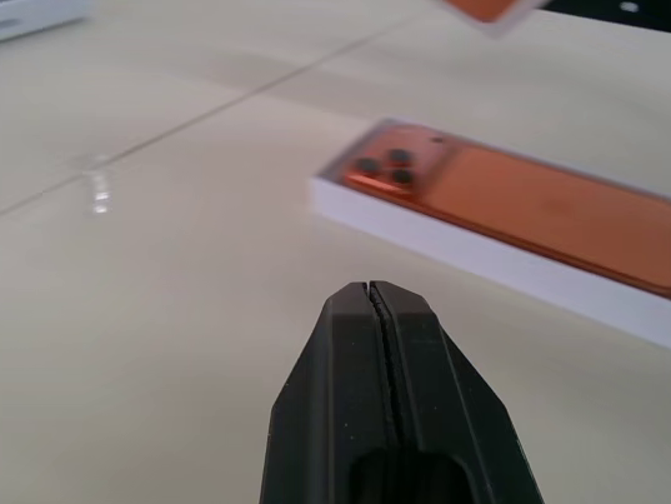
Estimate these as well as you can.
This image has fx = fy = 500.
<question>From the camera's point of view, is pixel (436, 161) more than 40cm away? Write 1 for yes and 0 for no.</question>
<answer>0</answer>
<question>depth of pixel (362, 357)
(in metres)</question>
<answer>about 0.068m</answer>
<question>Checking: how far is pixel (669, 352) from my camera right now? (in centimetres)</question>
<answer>about 19.9cm</answer>
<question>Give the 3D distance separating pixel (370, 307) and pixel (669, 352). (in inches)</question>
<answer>about 7.0in</answer>
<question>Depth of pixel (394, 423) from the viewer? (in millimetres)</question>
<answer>about 61mm</answer>
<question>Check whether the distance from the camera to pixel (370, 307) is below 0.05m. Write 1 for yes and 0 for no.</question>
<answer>0</answer>
